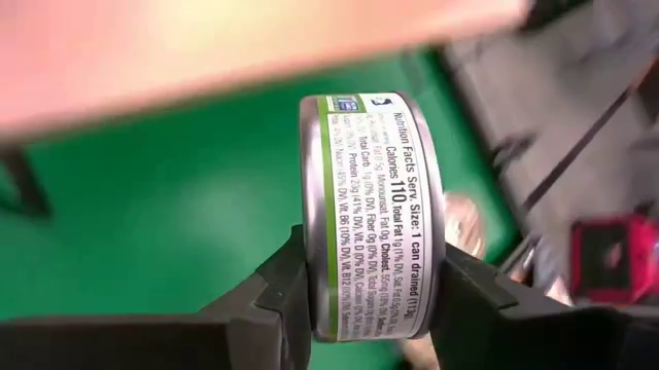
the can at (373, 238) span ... 6.8 centimeters
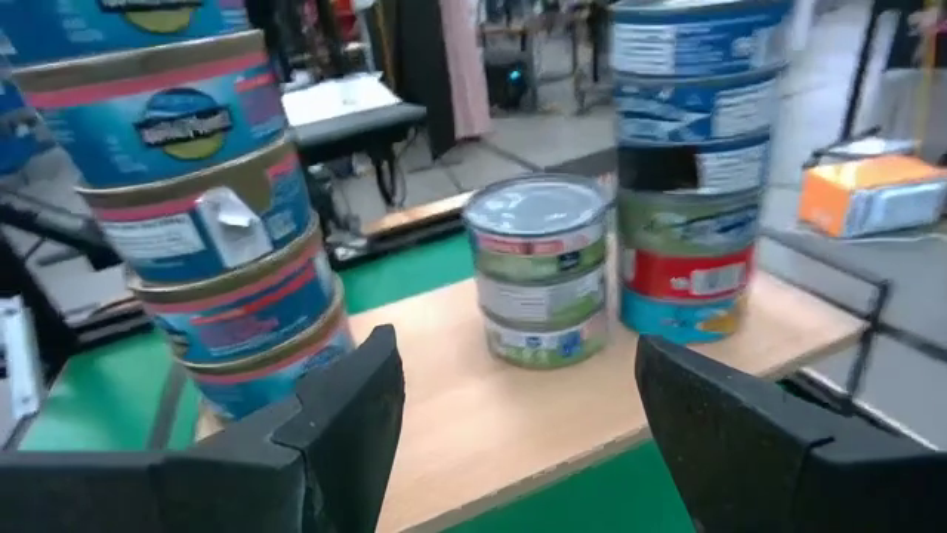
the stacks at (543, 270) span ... 12.1 centimeters
